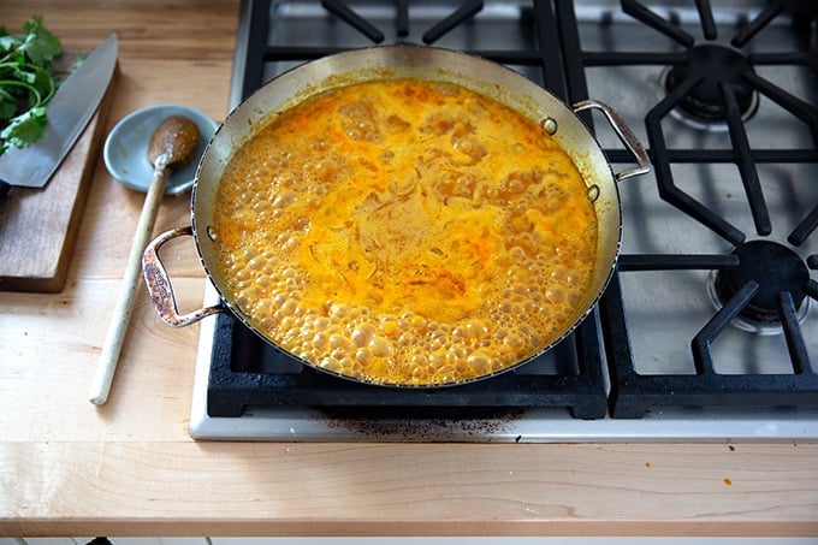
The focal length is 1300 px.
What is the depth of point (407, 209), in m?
1.084
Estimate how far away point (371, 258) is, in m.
1.055
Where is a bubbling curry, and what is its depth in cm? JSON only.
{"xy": [405, 235], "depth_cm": 106.9}
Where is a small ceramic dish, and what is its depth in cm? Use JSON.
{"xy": [136, 147], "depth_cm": 116.7}
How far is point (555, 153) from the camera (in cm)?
111.4
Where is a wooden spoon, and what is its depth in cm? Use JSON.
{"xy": [160, 157], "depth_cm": 113.6}
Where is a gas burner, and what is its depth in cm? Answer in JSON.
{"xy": [769, 282], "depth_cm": 107.3}
